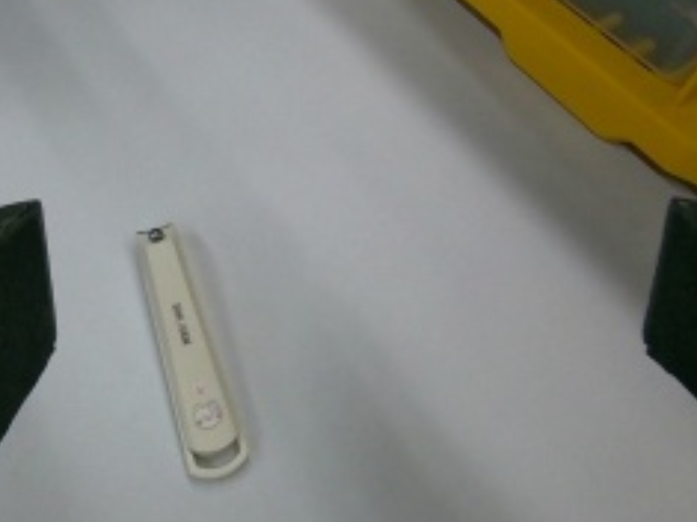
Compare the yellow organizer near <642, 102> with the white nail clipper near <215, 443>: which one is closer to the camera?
the white nail clipper

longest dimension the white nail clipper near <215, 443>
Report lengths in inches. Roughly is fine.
3 inches

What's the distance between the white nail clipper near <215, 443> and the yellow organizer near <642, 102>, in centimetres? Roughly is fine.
17 centimetres

